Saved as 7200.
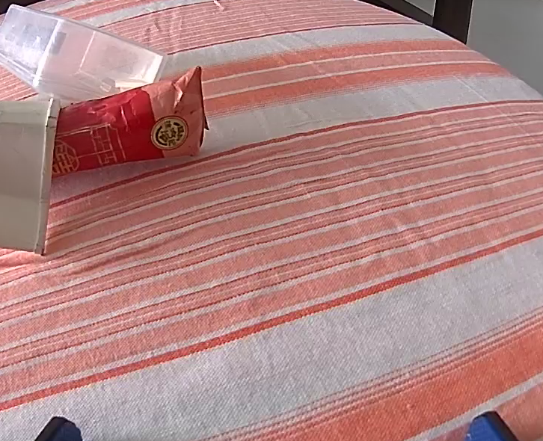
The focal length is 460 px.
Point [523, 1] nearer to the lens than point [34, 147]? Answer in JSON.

{"answer": false}

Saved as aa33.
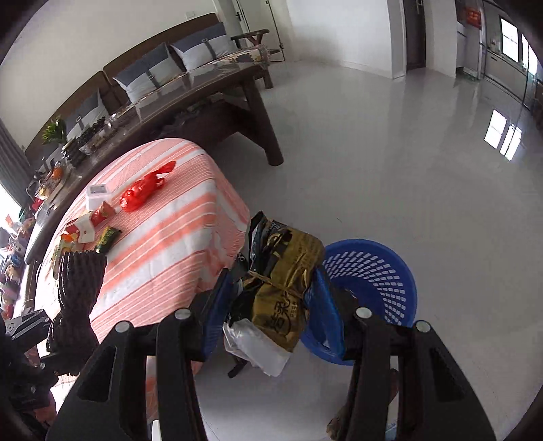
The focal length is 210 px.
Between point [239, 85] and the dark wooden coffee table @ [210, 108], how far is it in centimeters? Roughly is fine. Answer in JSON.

{"answer_cm": 33}

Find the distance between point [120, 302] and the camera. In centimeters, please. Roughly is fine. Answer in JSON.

{"answer_cm": 21}

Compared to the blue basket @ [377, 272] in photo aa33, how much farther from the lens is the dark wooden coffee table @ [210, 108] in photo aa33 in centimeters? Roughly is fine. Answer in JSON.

{"answer_cm": 48}

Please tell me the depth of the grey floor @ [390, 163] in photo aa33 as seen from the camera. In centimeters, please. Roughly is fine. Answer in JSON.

{"answer_cm": 85}

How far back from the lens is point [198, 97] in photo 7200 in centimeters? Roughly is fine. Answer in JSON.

{"answer_cm": 17}

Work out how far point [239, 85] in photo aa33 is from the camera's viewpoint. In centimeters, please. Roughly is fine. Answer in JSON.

{"answer_cm": 66}

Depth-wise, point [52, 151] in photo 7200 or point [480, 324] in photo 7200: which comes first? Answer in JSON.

{"answer": "point [480, 324] in photo 7200"}

